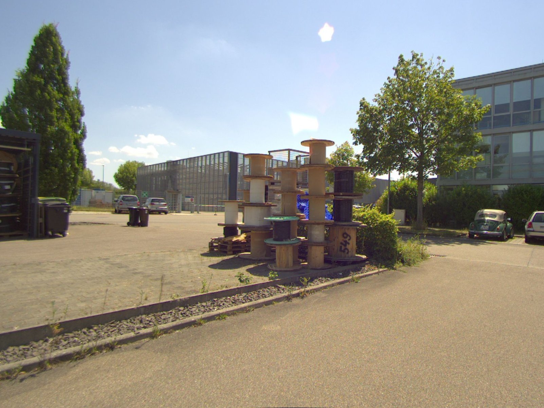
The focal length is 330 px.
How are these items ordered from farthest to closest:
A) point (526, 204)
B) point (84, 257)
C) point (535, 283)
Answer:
point (526, 204) > point (84, 257) > point (535, 283)

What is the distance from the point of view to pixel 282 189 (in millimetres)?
7935

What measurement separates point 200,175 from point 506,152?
44815 millimetres

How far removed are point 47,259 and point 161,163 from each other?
2469 inches

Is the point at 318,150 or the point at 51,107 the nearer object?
the point at 318,150

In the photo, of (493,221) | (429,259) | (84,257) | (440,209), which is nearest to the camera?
(84,257)

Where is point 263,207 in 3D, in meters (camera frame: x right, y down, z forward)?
(-0.21, 0.08, 8.68)

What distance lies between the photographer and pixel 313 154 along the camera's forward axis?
25.0 ft

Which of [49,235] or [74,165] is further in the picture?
[74,165]

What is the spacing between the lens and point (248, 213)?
862 centimetres

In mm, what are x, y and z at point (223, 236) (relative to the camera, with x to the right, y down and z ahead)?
(-1318, 852, 9280)

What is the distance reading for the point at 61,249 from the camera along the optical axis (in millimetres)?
9267

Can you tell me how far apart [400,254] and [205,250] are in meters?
5.36

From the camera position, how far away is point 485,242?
1350cm

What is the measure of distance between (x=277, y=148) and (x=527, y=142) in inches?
885

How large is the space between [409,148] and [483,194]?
6216 mm

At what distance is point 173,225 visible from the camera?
56.5 feet

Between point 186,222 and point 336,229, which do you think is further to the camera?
point 186,222

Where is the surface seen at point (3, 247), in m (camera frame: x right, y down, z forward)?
(-7.27, 1.13, 9.64)

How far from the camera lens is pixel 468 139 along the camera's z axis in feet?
61.0

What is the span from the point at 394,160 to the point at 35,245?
17863 mm

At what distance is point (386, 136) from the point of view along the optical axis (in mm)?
18631

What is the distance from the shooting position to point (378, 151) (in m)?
21.3
